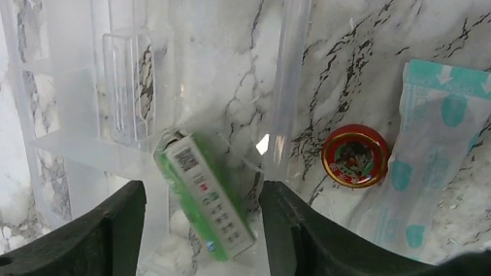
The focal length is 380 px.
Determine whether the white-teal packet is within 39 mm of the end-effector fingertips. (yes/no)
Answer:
No
